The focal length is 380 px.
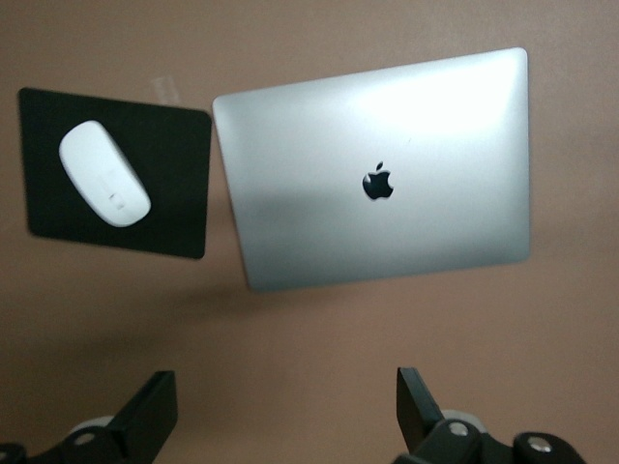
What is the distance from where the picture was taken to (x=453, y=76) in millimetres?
355

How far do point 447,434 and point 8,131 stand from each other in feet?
1.627

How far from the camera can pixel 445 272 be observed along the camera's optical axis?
40.8 cm

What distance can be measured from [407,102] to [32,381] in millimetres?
563

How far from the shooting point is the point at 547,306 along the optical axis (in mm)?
411

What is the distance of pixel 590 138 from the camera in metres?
0.365

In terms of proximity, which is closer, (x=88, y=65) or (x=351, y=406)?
(x=88, y=65)

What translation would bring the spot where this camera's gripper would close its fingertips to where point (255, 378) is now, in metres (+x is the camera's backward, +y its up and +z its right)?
(-0.292, -0.112, -0.059)

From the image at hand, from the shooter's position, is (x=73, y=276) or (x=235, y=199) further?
(x=73, y=276)

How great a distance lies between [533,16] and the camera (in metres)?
0.342

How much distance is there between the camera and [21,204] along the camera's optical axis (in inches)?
16.42

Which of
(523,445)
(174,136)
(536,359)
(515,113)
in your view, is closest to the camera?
(523,445)

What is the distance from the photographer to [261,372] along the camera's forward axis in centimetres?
45.4

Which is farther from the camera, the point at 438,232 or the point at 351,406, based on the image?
the point at 351,406

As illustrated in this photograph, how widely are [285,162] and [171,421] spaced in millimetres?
281

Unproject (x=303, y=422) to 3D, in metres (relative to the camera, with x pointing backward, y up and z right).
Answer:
(-0.469, -0.235, -0.012)

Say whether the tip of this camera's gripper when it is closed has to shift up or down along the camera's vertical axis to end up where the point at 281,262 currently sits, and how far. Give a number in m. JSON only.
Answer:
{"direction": "up", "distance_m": 0.033}

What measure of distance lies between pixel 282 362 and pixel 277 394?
0.155ft

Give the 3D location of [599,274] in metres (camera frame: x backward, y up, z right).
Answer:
(-0.399, -0.041, 0.308)

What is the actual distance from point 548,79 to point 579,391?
0.353m

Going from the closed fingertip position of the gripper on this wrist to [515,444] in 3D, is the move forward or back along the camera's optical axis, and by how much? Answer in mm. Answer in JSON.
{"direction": "back", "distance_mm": 66}

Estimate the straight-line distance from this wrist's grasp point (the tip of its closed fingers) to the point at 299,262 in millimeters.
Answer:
248

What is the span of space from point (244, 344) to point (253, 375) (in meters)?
0.043

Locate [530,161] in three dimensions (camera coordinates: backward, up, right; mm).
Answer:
(-374, 75, 219)

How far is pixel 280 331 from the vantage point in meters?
0.438

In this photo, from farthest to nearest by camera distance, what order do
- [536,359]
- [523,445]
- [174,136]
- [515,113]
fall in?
[536,359]
[174,136]
[515,113]
[523,445]

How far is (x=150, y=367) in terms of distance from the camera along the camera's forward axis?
461mm
